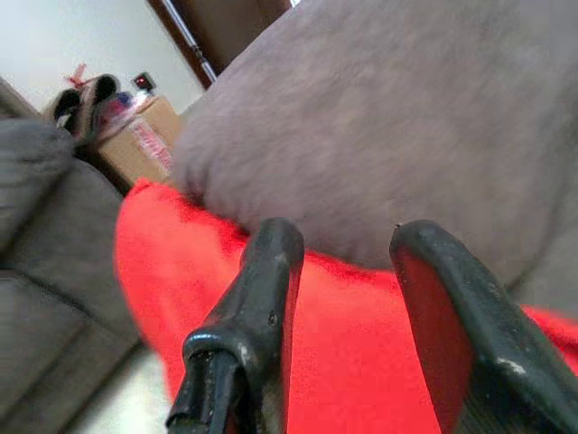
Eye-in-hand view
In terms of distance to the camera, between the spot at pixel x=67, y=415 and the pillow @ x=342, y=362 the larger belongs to the spot at pixel x=67, y=415.
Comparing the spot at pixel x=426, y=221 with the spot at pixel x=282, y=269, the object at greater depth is the spot at pixel x=426, y=221.
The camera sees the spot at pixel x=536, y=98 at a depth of 22 cm.
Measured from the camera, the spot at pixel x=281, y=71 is 24 cm away.
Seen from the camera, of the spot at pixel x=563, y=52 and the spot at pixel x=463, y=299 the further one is the spot at pixel x=563, y=52.
